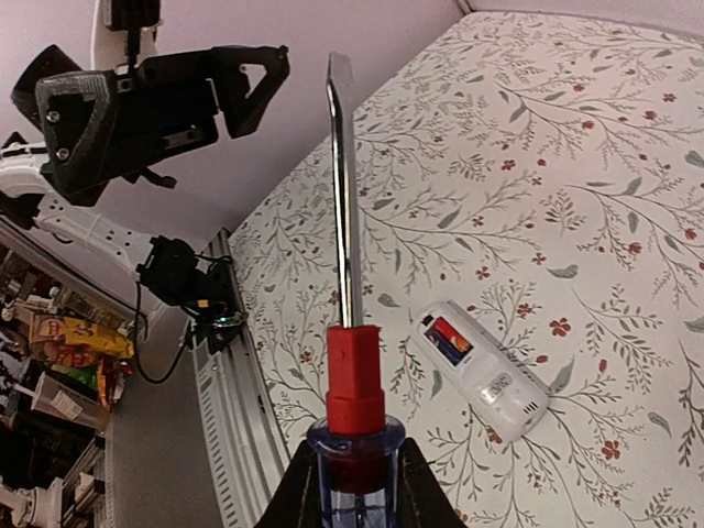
Estimate the distance between the camera and the spot at pixel (386, 472). [cm] No need to be exact. Say it as you would aloud.
Eight centimetres

Camera-to-spot at pixel (221, 304) range? [cm] No need to be exact. Say it as you would aloud.
Fifty-three centimetres

Compared with the spot at pixel (460, 156), is the spot at pixel (218, 234) closer to the camera?
No

dist the spot at pixel (508, 19) to the spot at pixel (464, 199)? [cm] No need to be exact. Say it as you would aloud.
Forty-four centimetres

If I'm looking through this camera, how far away is the spot at pixel (173, 36)? [cm] No need to be exact. Say it as you would aloud.
Fifty-three centimetres

What's the distance from my viewpoint to the spot at pixel (464, 199)? [cm] No need to be exact. Say it as you would aloud.
Thirty-nine centimetres

